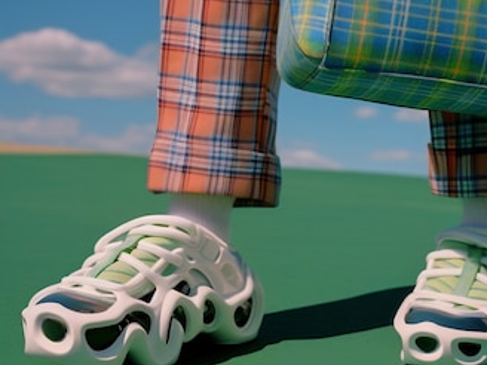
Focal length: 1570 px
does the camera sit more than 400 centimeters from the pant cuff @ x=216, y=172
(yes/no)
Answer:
No
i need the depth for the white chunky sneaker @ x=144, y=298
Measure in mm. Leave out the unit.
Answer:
1899
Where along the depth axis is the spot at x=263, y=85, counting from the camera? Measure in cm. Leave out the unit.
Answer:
208.9
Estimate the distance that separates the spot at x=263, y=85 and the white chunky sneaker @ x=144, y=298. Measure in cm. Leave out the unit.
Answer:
34.4
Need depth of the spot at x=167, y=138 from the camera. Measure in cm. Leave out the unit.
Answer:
205.3
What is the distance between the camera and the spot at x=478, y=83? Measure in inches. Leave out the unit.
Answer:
72.3
